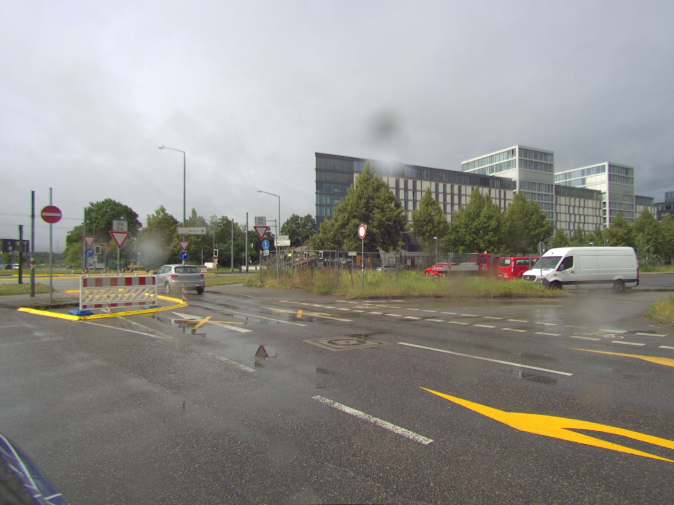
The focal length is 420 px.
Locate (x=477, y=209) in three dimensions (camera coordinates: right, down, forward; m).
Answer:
(22.03, -6.51, 64.74)

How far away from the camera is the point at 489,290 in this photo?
1922cm

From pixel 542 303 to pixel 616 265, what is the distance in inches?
273

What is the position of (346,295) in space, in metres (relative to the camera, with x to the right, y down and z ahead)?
(0.44, 1.80, 18.00)

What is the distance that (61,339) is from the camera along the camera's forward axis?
8381 millimetres

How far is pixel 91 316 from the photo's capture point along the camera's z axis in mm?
11407

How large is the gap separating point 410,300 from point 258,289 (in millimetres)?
9027

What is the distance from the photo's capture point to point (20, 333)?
30.3 feet

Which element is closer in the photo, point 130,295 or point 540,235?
point 130,295

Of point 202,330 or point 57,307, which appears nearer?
point 57,307

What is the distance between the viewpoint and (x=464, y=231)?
6254cm

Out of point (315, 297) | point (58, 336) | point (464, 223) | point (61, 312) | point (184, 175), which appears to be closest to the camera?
point (58, 336)

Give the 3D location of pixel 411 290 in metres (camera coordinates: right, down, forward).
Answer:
(3.37, 1.65, 18.78)

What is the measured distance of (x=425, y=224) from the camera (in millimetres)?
58546

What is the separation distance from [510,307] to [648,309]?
6.13m

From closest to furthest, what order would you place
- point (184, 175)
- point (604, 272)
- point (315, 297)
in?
point (315, 297)
point (604, 272)
point (184, 175)

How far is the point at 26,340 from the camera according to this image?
8.37 metres

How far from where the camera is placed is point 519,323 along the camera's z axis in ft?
33.9

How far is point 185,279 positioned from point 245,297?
2985mm

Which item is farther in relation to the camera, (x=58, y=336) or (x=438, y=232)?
(x=438, y=232)

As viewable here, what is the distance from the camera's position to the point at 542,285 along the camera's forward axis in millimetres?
20012

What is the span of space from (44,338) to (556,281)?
879 inches

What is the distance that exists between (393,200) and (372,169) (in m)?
5.02
